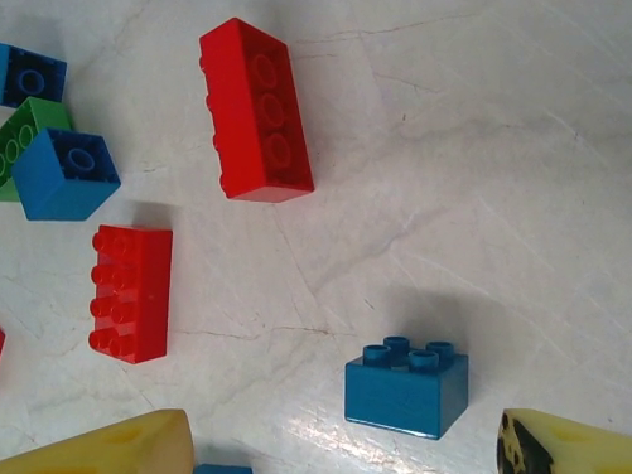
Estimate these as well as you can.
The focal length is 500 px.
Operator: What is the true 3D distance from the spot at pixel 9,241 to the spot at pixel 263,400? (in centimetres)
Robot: 21.9
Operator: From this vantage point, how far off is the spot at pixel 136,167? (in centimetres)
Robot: 26.0
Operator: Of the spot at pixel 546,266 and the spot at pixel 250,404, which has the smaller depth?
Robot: spot at pixel 546,266
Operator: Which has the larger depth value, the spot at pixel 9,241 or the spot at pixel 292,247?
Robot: spot at pixel 9,241
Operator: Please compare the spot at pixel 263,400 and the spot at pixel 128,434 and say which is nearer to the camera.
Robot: spot at pixel 128,434
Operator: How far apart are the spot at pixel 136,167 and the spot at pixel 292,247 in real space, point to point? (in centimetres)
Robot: 10.5
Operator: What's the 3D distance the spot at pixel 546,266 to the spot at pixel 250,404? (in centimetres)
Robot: 13.9
